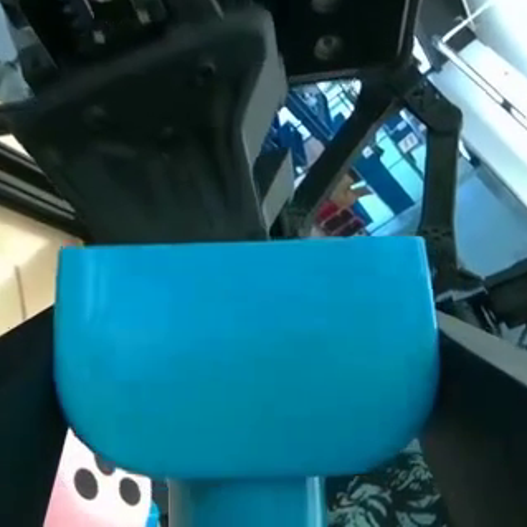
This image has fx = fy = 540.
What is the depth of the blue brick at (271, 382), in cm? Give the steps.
True size ≈ 6.0 cm
Edges: (56, 382), (436, 382)
Apparent size = 436 − 56 = 380 px
Depth = focal length × true size / apparent size = 540 × 6.0 / 380 = 8.5 cm
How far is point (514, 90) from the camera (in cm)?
455.2
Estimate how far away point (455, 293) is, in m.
0.623
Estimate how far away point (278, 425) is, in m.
0.083
